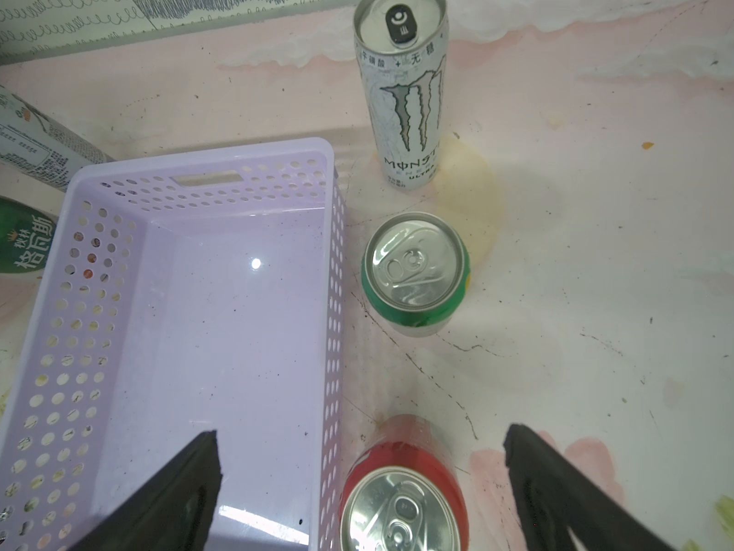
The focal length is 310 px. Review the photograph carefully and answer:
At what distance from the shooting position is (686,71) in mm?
289

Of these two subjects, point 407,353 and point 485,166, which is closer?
point 407,353

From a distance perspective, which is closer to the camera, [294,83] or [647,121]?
[647,121]

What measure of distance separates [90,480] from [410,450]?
320 millimetres

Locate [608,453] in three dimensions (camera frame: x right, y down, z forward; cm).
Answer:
(17.7, 12.1, 23.2)

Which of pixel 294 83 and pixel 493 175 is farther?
pixel 294 83

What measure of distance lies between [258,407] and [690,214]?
1.314ft

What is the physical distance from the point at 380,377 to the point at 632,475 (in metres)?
0.19

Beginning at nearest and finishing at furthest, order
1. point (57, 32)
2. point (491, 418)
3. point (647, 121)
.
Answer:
point (491, 418) → point (647, 121) → point (57, 32)

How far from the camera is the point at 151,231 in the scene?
13.77 inches

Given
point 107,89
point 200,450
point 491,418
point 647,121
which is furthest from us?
point 107,89

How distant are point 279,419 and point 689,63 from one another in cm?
48.6

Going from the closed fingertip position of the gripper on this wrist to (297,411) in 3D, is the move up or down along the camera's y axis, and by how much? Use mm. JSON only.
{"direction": "down", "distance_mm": 63}

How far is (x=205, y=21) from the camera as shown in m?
0.44

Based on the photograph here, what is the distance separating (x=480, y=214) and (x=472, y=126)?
9.1cm

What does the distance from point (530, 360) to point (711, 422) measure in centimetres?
12.0

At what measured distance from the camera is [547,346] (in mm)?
255

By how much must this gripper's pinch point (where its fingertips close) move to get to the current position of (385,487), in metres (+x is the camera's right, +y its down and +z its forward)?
(0.010, 0.046, 0.054)

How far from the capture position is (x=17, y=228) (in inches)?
10.26

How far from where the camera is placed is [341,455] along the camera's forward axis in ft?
0.85

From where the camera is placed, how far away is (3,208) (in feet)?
0.84

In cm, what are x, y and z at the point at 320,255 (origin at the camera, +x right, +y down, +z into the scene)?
(-4.6, -1.9, 30.6)

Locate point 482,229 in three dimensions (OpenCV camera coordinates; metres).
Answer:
(0.106, -0.040, 0.287)

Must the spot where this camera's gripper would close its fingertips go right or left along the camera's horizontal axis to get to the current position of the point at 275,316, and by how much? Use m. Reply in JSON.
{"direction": "left", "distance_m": 0.088}

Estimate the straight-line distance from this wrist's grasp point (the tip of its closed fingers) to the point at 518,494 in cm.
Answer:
4.6

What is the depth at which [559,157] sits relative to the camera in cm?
29.0

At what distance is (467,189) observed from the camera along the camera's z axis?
29.9 centimetres
